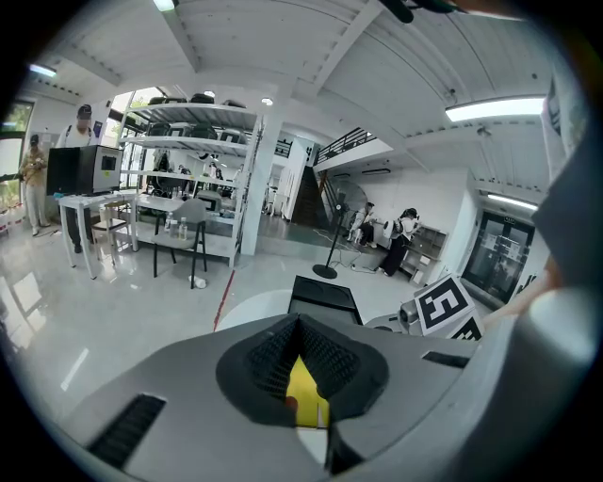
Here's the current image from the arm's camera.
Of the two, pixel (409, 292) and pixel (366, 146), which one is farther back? pixel (366, 146)
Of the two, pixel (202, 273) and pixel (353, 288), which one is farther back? pixel (353, 288)
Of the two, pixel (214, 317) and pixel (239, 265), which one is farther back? pixel (239, 265)
